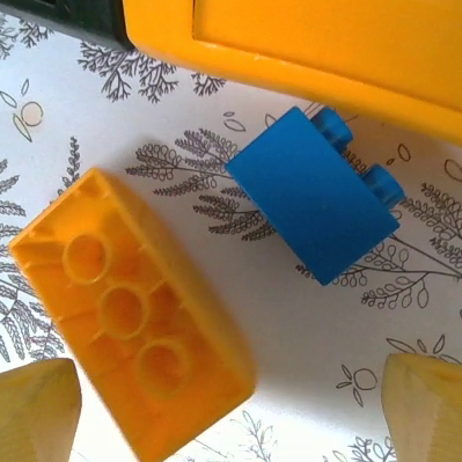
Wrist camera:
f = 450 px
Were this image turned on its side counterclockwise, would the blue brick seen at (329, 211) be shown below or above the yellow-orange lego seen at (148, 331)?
Above
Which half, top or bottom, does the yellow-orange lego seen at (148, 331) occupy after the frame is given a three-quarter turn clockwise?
Bottom
